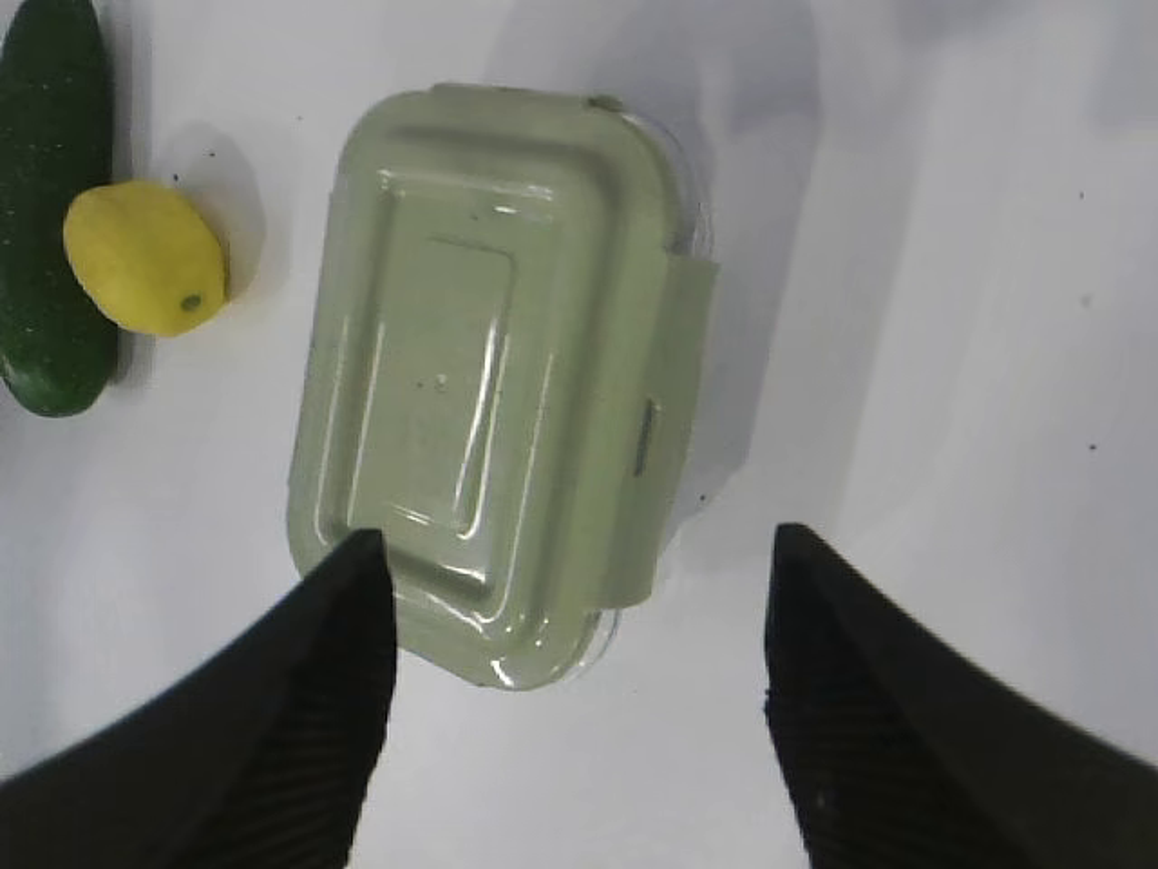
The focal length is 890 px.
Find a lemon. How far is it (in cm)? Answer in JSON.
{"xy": [147, 257], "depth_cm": 30.7}
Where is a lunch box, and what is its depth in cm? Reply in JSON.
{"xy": [487, 361], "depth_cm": 20.9}
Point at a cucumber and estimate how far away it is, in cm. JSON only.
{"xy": [49, 198], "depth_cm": 34.6}
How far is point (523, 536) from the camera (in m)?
0.207
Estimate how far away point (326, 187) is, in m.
0.307
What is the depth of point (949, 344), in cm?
21.1
